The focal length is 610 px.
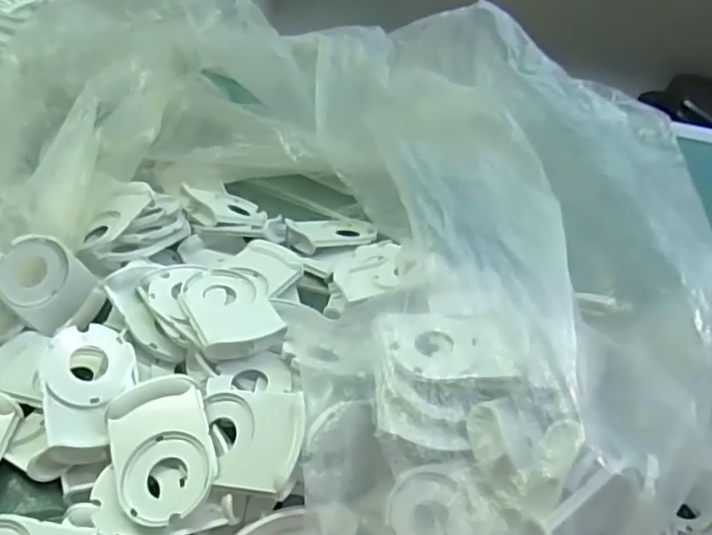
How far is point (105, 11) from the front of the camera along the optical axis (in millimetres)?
519

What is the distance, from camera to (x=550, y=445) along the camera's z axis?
31.7 cm

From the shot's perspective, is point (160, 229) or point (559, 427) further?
point (160, 229)

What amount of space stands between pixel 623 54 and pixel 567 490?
2190mm

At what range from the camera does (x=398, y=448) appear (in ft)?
1.07

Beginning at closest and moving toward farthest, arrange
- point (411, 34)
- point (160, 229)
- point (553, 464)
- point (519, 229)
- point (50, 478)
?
1. point (553, 464)
2. point (50, 478)
3. point (519, 229)
4. point (160, 229)
5. point (411, 34)

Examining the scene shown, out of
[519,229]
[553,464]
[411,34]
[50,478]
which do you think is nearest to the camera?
[553,464]

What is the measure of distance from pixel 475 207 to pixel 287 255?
0.16 meters

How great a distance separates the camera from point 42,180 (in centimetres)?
46.3

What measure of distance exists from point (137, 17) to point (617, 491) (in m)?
0.52

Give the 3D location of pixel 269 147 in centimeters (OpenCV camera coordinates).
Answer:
(-8.3, -11.5, 58.2)

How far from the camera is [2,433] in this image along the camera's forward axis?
36.7 cm

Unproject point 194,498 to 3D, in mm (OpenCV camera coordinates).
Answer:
(-90, 127, 333)

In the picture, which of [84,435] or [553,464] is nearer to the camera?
[553,464]

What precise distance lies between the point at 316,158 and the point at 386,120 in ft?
0.29

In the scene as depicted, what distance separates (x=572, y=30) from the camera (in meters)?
2.21

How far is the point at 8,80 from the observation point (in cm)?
54.1

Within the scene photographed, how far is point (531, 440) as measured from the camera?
1.059ft

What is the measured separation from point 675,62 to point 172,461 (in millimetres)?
2204

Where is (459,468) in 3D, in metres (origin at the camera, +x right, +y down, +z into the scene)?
(0.055, 0.107, 0.326)

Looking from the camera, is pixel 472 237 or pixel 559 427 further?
pixel 472 237

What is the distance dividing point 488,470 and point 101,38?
1.556 feet

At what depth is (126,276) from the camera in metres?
0.43
